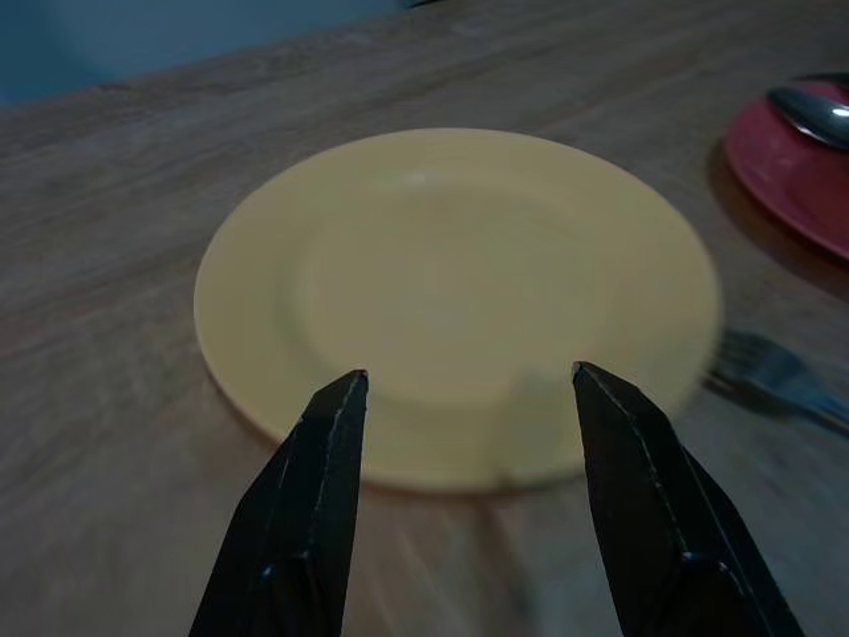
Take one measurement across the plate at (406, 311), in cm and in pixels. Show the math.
Real size ≈ 19.4 cm
Edge pixels: (194, 311), (720, 311)
Size in the image = 720 − 194 = 526 px
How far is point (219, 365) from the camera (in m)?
0.185
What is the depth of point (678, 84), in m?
0.372
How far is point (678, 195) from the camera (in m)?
0.283
